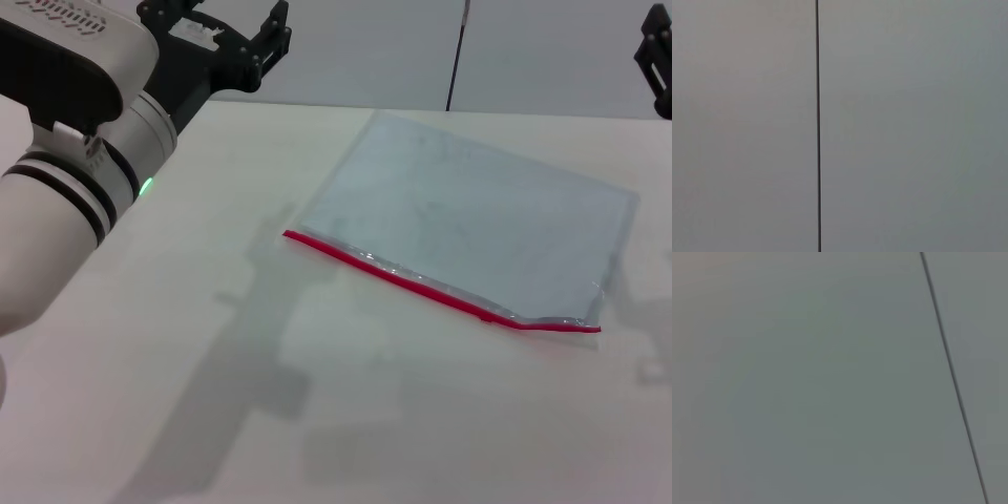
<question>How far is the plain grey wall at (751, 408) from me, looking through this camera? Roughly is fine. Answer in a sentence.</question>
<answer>The distance from the camera to the plain grey wall at (751, 408) is 14 inches.</answer>
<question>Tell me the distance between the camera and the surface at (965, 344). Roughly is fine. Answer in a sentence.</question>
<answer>The surface at (965, 344) is at a depth of 17 inches.</answer>
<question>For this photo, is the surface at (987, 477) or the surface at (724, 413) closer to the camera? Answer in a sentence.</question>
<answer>Of the surface at (987, 477) and the surface at (724, 413), the shallower in depth is the surface at (724, 413).</answer>
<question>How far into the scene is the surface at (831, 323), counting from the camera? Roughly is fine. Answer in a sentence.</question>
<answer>From the viewpoint of this photo, the surface at (831, 323) is 16 inches away.</answer>
